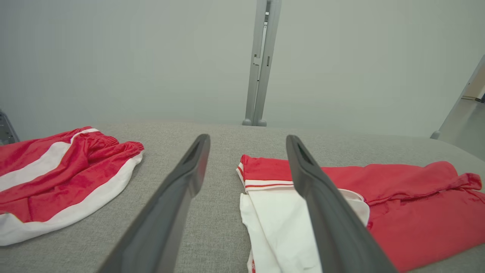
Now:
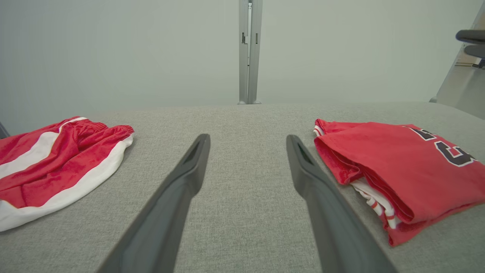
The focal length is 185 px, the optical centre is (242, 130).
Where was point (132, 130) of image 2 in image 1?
[142, 147]
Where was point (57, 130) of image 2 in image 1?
[68, 141]
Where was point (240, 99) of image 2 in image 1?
[246, 117]
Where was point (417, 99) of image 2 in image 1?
[420, 131]
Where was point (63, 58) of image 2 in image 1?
[77, 62]
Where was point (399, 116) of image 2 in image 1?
[404, 153]
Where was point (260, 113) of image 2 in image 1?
[267, 138]
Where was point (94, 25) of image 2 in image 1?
[112, 34]
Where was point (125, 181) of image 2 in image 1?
[132, 202]
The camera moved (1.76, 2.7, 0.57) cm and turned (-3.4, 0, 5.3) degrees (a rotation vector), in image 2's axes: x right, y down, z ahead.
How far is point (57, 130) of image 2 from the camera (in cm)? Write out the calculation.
Same point in image 1: (68, 141)
Lens distortion: too large to triangulate
Depth: about 29.3 cm
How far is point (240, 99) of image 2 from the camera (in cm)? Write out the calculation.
Same point in image 1: (246, 117)
Lens distortion: small
Without the rotation = (246, 117) rotated by (3.4, 0, -5.3) degrees = (244, 106)
Parallax in y = 106 - 99 = 7 px, too small to triangulate
Depth: about 79.7 cm
